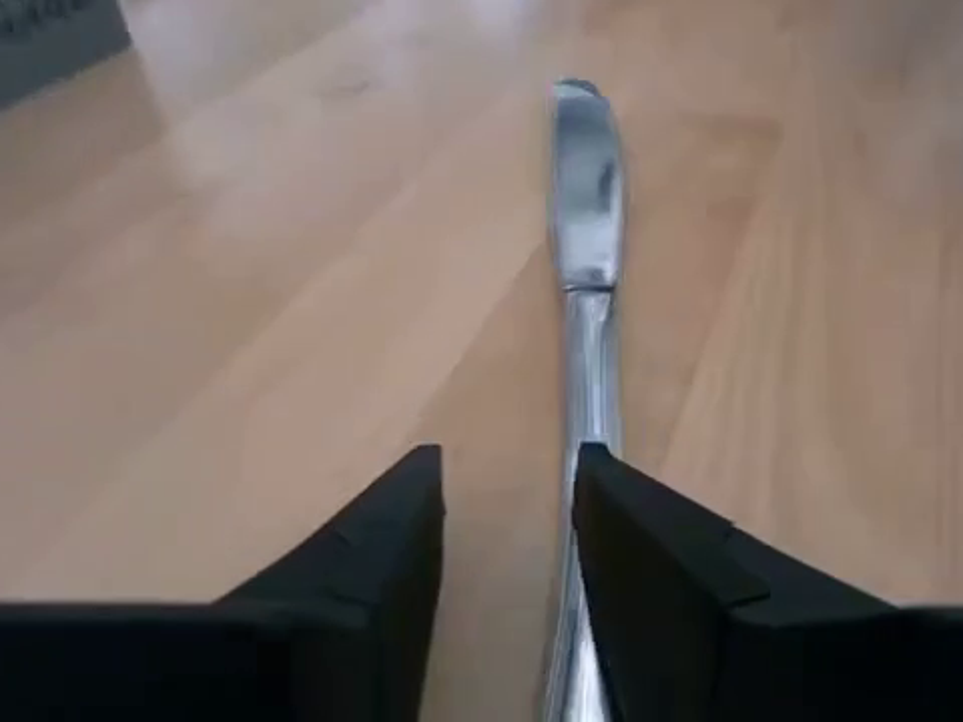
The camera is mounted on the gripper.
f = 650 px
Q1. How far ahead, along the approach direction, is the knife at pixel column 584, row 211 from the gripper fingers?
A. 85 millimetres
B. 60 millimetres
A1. A

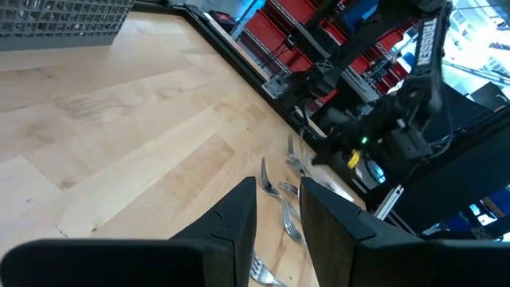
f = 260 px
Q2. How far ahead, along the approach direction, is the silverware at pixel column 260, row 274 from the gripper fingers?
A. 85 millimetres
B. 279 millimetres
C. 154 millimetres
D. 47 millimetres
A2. C

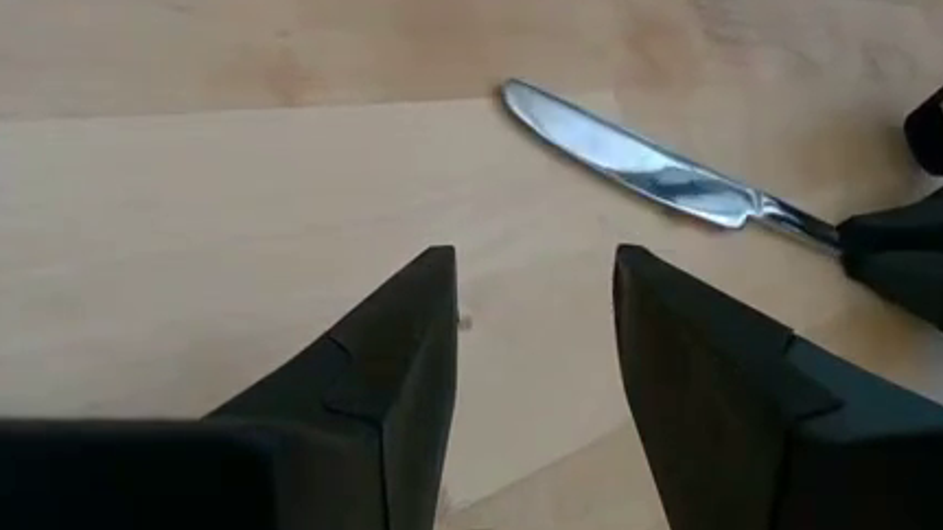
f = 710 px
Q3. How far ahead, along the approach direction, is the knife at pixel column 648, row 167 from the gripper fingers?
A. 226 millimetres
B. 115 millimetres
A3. B

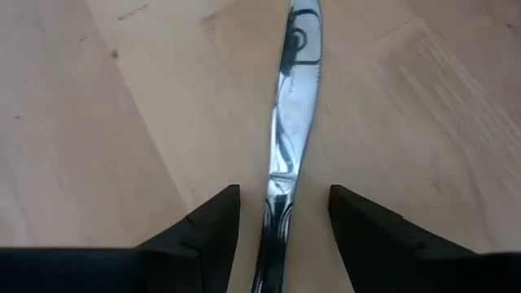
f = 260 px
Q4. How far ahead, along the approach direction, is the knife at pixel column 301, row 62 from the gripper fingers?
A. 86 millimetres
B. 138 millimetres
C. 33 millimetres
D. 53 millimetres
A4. C

